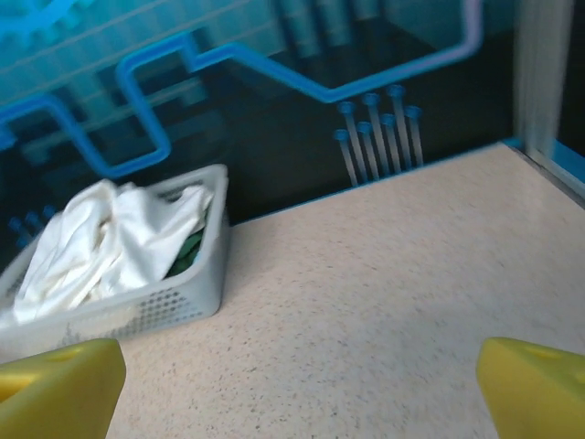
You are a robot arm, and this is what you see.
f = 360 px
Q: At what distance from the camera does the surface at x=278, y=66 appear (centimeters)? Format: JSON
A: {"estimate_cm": 49.3}
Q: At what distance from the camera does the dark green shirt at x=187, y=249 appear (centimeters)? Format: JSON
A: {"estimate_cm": 47.0}
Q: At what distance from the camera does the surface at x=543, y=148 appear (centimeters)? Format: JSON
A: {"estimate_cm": 52.5}
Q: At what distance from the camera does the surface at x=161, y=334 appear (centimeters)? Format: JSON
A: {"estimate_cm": 47.0}
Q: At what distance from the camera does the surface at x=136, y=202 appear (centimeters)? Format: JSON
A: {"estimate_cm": 47.2}
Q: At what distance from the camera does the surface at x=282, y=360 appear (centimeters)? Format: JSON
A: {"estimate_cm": 37.7}
